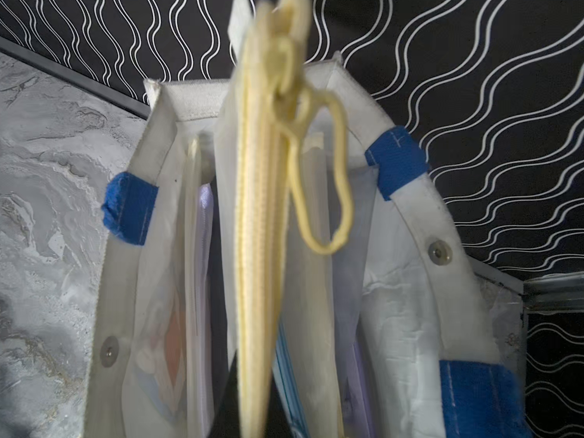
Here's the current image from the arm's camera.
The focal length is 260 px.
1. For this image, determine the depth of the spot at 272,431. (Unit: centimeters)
6.0 cm
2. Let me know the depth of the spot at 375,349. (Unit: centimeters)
22.6 cm
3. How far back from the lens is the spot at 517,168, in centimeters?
31.8 cm
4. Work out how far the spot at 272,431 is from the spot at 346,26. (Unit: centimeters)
29.3 cm
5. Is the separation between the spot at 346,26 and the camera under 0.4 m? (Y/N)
Y
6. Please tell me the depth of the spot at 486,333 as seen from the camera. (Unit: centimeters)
16.0 cm
